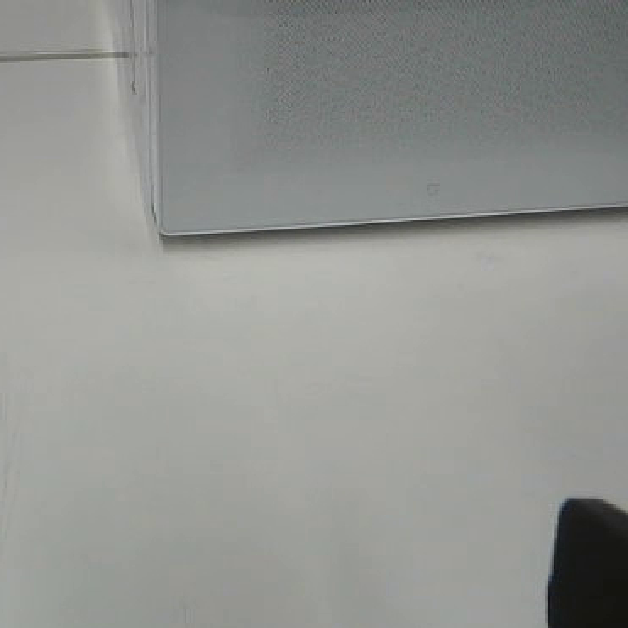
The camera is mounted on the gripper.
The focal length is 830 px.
| distance, fingertips to the microwave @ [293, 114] | 38.1 cm |
